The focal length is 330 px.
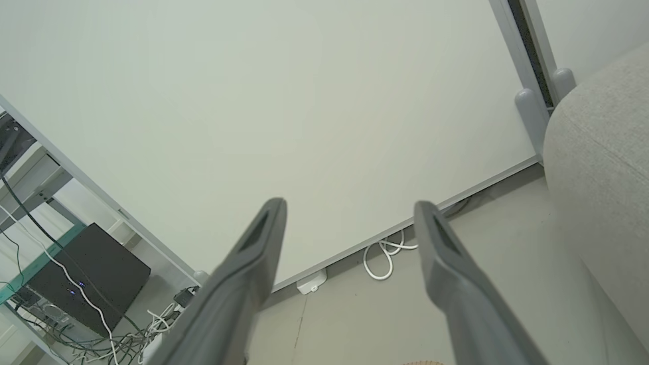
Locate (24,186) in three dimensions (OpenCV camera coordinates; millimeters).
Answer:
(-965, 12, 1090)

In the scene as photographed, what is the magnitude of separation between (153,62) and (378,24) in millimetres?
456

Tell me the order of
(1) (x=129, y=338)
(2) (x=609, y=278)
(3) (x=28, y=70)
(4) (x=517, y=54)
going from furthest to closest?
(1) (x=129, y=338), (3) (x=28, y=70), (4) (x=517, y=54), (2) (x=609, y=278)

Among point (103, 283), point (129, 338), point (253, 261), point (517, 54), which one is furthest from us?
point (103, 283)

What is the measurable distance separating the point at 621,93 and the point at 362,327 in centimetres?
66.1

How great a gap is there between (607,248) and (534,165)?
0.575 metres

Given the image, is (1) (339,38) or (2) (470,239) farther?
(2) (470,239)

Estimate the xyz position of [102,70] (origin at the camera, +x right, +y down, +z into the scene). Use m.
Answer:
(-0.458, -0.233, 0.704)

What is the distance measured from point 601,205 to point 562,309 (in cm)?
31.9

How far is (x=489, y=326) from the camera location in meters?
0.058

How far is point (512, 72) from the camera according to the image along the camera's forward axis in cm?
62.7

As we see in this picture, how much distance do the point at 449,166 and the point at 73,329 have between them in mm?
1953

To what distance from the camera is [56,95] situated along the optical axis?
0.741 metres

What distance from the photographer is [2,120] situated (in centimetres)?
92.9

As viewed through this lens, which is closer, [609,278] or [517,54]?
[609,278]

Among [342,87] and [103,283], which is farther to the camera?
[103,283]

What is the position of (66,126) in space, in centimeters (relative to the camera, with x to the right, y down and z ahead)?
(-58.9, -12.8, 77.6)

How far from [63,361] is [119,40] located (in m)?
1.881

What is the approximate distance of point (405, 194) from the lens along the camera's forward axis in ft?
2.585

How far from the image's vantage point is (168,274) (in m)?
2.057

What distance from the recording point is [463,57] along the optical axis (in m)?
0.623

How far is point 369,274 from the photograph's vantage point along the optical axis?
2.834 feet

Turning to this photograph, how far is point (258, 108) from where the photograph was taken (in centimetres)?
71.5
